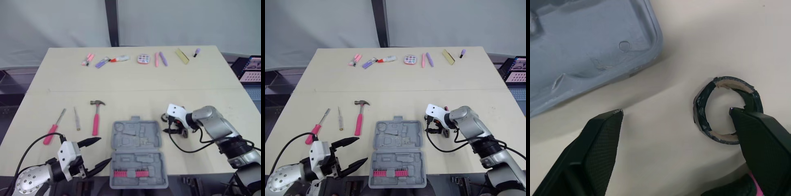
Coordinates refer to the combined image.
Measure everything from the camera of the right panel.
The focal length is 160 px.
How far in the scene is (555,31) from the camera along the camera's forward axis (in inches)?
4.31

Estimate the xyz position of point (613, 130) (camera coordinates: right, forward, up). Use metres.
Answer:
(-0.025, 0.083, -0.017)

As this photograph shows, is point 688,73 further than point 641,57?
Yes

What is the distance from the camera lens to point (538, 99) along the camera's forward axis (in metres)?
0.091

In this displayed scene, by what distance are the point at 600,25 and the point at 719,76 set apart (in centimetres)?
9.1

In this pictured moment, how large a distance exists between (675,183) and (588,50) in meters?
0.111

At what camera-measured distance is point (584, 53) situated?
10.9 centimetres

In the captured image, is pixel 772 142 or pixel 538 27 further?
pixel 538 27

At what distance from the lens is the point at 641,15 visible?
11.0cm

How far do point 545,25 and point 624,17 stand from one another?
0.180 feet

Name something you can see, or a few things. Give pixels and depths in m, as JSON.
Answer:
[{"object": "tape roll", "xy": [700, 111], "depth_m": 0.096}]

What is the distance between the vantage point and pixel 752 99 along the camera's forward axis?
0.102 meters

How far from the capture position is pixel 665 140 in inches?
4.35

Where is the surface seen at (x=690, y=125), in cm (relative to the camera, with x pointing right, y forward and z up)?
(2.0, 11.2, -1.9)

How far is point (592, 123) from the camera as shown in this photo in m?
0.071

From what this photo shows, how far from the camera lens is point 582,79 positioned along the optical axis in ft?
0.303

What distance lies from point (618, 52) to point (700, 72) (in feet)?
0.191
